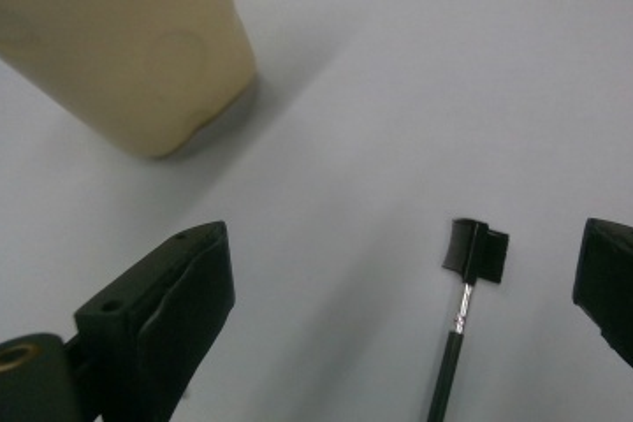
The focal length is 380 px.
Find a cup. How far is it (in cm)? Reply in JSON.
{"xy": [141, 64], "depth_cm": 14.2}
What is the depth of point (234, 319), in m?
0.162
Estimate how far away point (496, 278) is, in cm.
16.3
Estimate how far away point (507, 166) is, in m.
0.184
